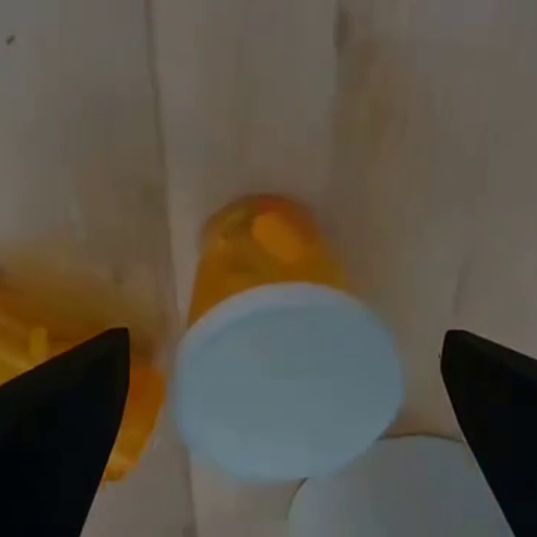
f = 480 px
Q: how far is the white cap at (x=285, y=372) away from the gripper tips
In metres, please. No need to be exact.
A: 0.02 metres.
